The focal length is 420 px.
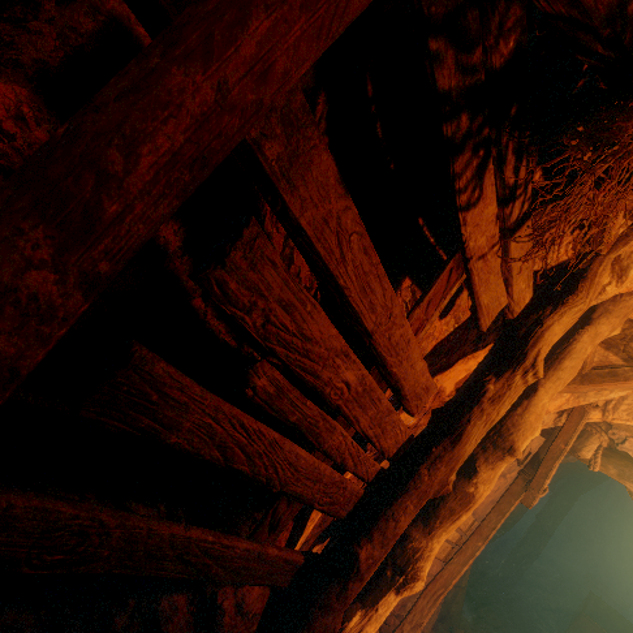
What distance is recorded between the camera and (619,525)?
43.6ft

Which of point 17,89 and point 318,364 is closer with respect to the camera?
point 17,89

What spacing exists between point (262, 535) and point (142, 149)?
2.05 metres

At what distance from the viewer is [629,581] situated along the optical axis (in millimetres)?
12797

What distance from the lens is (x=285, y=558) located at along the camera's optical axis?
7.49 feet

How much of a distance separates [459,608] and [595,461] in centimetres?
456

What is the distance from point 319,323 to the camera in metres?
1.62

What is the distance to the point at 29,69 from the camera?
107 cm

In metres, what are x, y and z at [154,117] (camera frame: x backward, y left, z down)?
(-0.79, 0.30, -0.36)

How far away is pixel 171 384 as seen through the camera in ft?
4.21

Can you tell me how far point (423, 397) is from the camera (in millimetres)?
2524

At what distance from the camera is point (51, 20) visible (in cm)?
107

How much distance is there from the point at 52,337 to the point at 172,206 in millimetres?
344

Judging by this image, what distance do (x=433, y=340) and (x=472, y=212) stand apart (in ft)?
3.55

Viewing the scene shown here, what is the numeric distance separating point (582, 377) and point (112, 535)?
180 inches

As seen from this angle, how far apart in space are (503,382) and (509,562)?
1070 cm

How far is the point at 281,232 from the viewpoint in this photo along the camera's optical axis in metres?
1.84

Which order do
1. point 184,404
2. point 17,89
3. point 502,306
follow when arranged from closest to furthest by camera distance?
point 17,89, point 184,404, point 502,306

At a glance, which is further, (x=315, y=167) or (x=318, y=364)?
(x=318, y=364)

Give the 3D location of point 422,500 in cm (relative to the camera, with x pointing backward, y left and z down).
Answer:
(-264, -69, 121)

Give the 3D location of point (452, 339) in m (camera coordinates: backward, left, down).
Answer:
(-3.02, -0.98, 0.18)

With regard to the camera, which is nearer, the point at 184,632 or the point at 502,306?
the point at 184,632

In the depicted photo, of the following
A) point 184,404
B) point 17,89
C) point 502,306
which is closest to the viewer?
point 17,89
